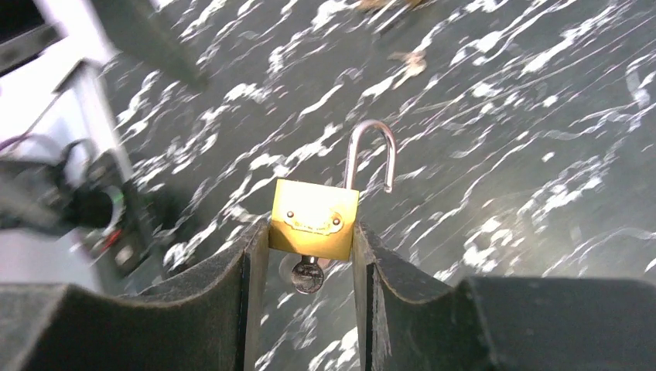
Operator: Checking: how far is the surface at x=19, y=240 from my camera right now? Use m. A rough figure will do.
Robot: 0.60 m
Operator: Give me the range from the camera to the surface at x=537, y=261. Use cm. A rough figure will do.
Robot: 27 cm
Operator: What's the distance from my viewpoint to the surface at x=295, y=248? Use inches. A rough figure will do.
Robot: 6 in
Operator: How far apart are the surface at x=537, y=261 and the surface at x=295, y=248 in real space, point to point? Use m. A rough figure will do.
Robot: 0.22 m
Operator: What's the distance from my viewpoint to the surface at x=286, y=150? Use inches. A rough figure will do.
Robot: 15 in
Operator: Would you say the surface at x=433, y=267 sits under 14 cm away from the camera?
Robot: nope
